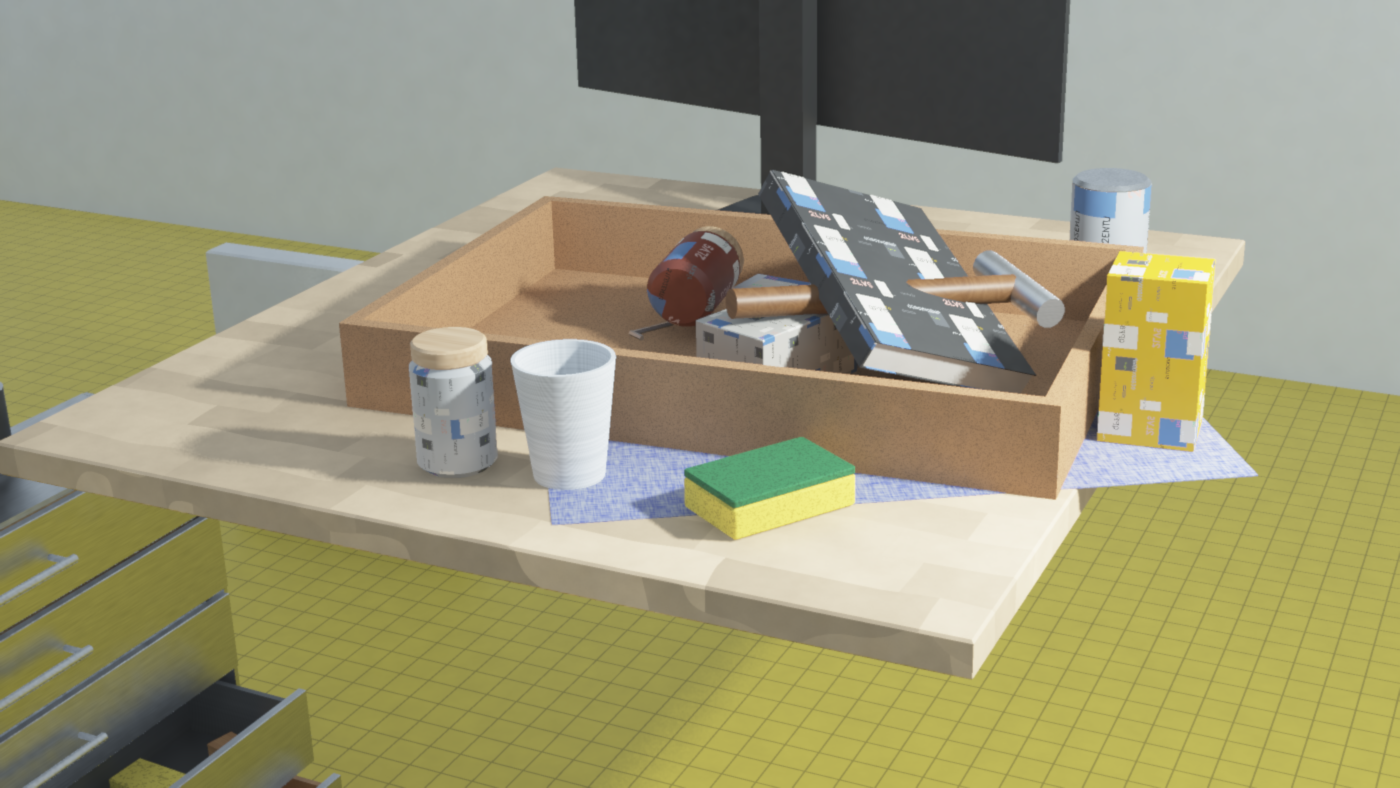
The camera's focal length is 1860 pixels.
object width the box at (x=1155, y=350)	0.08 m.
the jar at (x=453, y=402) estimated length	0.12 m.
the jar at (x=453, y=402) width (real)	0.06 m.
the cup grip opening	0.06 m.
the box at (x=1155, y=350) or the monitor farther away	The monitor.
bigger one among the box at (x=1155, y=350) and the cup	The box.
